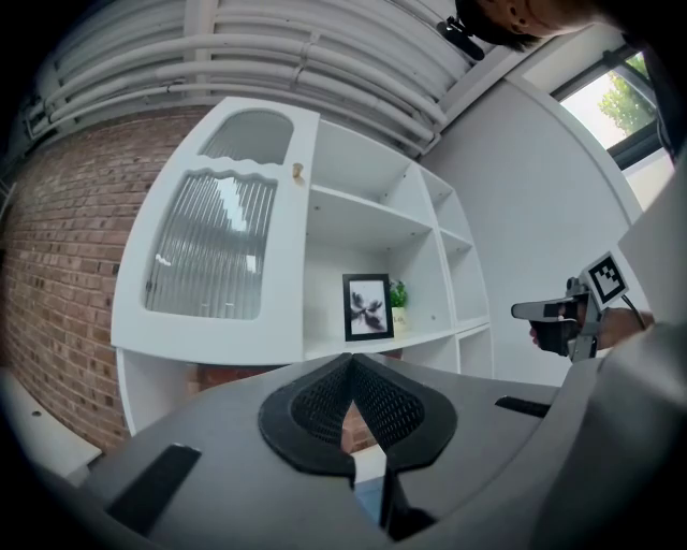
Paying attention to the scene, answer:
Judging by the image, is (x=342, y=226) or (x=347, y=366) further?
(x=342, y=226)

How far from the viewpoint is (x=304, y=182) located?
0.926 feet

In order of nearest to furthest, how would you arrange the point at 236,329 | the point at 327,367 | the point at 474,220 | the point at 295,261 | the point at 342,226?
1. the point at 327,367
2. the point at 236,329
3. the point at 295,261
4. the point at 342,226
5. the point at 474,220

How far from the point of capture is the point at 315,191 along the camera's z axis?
0.312m

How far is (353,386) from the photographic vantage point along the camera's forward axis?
0.100 m

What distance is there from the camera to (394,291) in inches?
19.45

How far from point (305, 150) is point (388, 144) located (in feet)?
3.799

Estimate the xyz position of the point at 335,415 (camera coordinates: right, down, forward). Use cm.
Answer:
(-0.7, 8.8, 8.2)

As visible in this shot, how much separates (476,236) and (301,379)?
1.154m

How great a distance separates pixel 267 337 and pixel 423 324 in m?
0.448

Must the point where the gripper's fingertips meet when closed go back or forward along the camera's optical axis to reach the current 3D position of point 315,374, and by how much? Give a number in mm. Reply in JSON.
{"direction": "back", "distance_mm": 33}

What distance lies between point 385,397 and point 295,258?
8.40 inches

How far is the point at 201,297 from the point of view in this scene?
178 mm

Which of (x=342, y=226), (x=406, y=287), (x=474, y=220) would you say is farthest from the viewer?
(x=474, y=220)

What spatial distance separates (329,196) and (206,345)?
339 millimetres

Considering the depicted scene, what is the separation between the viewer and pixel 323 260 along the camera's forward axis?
53.6cm

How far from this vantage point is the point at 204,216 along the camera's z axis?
0.201m

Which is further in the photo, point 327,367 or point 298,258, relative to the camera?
point 298,258

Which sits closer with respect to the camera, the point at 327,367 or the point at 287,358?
the point at 327,367

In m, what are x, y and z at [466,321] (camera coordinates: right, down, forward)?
(0.366, 0.147, 0.424)

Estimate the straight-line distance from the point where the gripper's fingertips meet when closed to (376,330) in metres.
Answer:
0.259

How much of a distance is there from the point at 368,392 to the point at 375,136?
145.7cm

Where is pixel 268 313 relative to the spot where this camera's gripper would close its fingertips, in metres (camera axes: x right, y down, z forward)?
(-0.114, 0.000, 0.093)

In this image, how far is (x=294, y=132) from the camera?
1.016 ft

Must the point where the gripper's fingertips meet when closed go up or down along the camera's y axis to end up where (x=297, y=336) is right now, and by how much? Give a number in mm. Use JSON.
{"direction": "down", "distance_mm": 33}

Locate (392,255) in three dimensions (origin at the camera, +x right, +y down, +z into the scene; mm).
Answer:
(180, -76, 634)

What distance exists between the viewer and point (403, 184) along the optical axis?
601 mm
